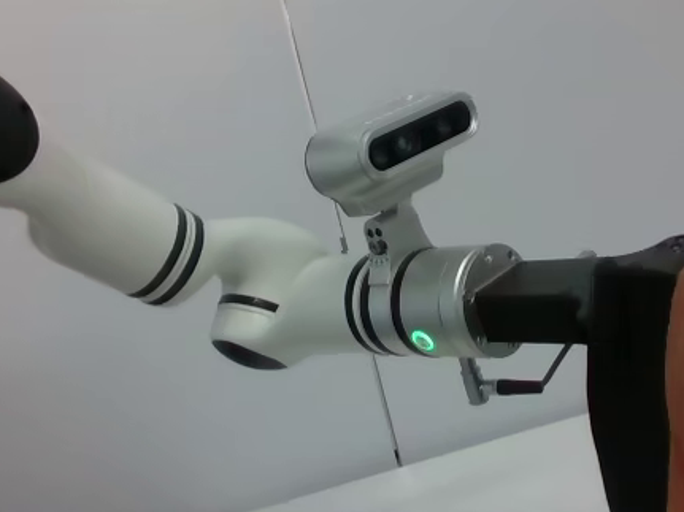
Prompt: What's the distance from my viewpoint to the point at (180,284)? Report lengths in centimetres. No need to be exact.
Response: 53 cm

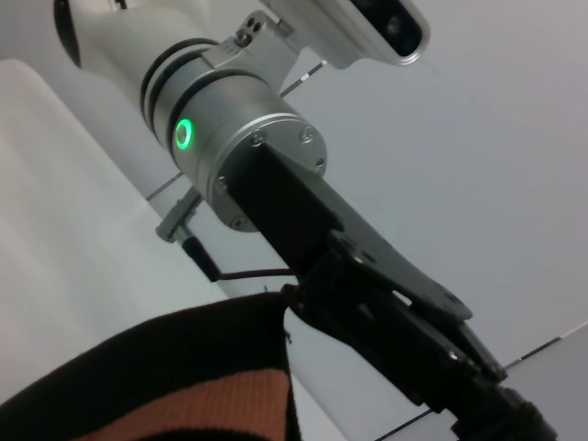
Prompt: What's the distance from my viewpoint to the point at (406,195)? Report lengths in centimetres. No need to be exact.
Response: 64 cm

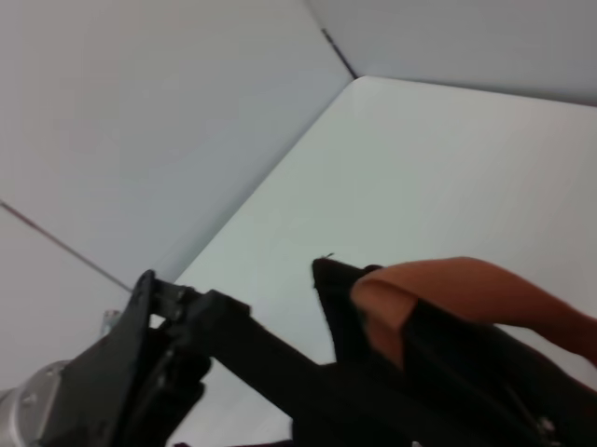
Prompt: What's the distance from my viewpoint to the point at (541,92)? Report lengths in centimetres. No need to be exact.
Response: 52 cm

